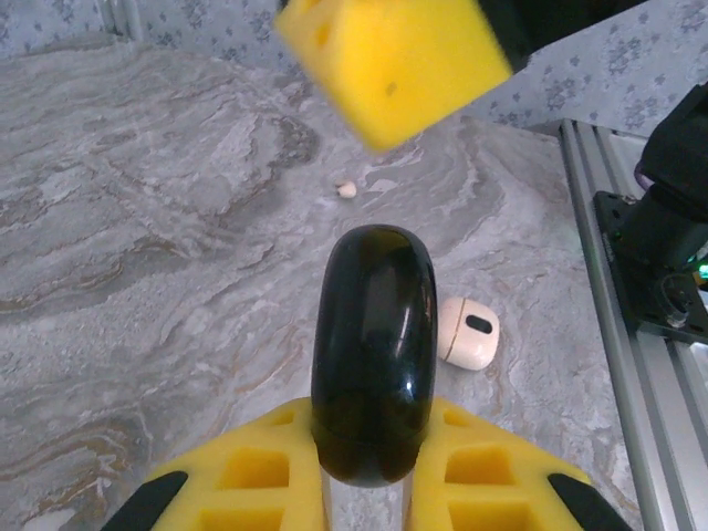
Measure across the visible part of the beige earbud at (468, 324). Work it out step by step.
Actual size ≈ 4.8 cm
Opposite edges: (462, 366), (473, 301)
Apparent size = √((473 - 462)² + (366 - 301)²) = 66 px
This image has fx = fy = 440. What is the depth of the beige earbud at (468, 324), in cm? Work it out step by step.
Distance = focal length · actual size / apparent size = 440 · 4.8 / 66 = 32.0 cm
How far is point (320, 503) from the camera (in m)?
0.060
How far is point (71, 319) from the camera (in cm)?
28.1
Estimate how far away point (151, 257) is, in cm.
33.1
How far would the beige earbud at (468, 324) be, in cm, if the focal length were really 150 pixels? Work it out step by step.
Distance = focal length · actual size / apparent size = 150 · 4.8 / 66 = 10.9 cm
